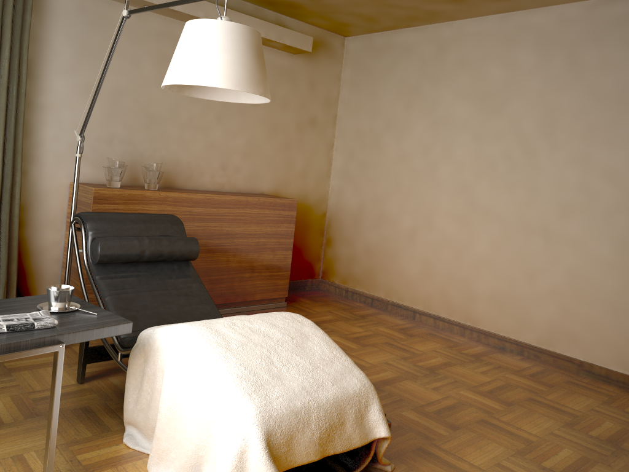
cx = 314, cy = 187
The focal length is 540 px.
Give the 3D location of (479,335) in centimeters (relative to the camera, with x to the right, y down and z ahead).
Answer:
(124, 112, 407)

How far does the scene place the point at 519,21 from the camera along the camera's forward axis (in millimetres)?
3988

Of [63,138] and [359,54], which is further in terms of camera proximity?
[359,54]

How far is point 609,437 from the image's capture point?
2637 millimetres

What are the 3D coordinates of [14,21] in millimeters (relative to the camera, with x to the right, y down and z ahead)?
(-1710, -945, 3092)

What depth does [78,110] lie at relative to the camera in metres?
3.66

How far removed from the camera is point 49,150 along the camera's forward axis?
3556 millimetres

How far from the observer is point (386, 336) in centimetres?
395

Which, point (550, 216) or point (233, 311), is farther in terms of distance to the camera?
point (233, 311)

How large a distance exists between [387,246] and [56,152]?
2731 millimetres

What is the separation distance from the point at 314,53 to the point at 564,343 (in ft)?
10.4

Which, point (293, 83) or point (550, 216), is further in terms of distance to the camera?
point (293, 83)

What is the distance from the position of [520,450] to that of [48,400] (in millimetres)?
2109

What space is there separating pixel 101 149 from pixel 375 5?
7.60 ft

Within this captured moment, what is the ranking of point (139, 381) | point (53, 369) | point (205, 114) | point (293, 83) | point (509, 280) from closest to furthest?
1. point (53, 369)
2. point (139, 381)
3. point (509, 280)
4. point (205, 114)
5. point (293, 83)

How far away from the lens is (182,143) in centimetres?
420

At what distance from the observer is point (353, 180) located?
5107 millimetres

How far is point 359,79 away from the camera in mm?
5133

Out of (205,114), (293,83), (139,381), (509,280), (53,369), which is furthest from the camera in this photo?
(293,83)

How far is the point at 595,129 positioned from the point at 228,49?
8.65 ft

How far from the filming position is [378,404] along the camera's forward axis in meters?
2.02

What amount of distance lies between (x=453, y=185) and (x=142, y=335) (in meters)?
2.84

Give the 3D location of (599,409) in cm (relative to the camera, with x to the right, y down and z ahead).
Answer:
(157, 122, 299)
